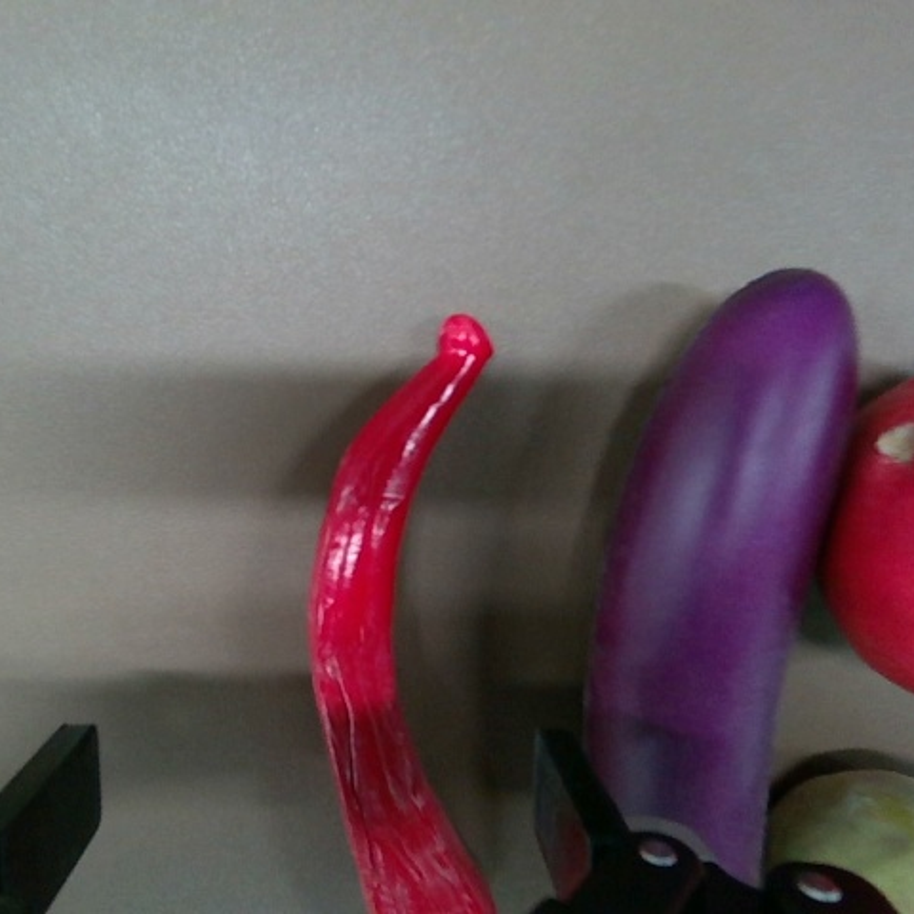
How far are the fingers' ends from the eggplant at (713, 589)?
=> around 3.5 inches
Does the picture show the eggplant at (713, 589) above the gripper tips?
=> yes
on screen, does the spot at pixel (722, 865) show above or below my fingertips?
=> below
